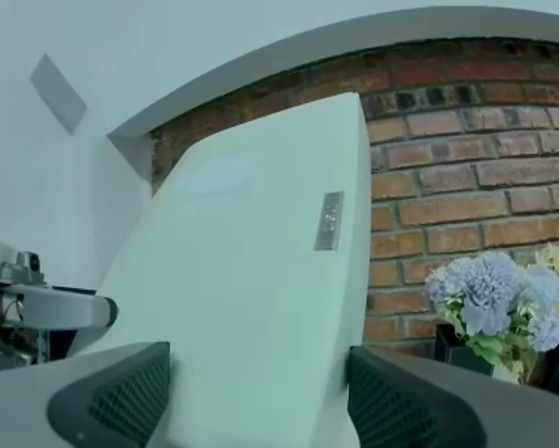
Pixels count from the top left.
The spot at pixel (100,118) to the folder at (254,277), how far? Answer in a sentence.
The real-world distance between the spot at pixel (100,118) and the folder at (254,277) is approximately 720 mm.
Would you say the spot at pixel (100,118) is behind the spot at pixel (152,420), depth-wise, from the camera's view? Answer yes or no.
yes
Looking at this photo, what's the depth of the folder at (254,277)? Answer in a sentence.
The folder at (254,277) lies at roughly 100 mm from the camera.
The spot at pixel (152,420) and the spot at pixel (233,200): distance? Answer in a sentence.
A string stretched from the spot at pixel (152,420) to the spot at pixel (233,200) would measure 112 mm.
Which of these is closer to the viewer: the spot at pixel (440,212) or the spot at pixel (233,200)? Answer in a sentence.
In the comparison between the spot at pixel (440,212) and the spot at pixel (233,200), the closer to the camera is the spot at pixel (233,200).
Next, the distance between the spot at pixel (255,315) and the spot at pixel (436,144). Answer in a sentence.
Going straight from the spot at pixel (255,315) to the spot at pixel (436,144) covers 491 mm.
Which one is more distant from the lens: the spot at pixel (255,315) or the spot at pixel (436,144)? Answer in a sentence.
Between the spot at pixel (436,144) and the spot at pixel (255,315), the one that lies farther from the camera is the spot at pixel (436,144).
What's the camera's distance to the spot at pixel (285,269)? Answer in a sentence.
The distance between the lens and the spot at pixel (285,269) is 97 mm.
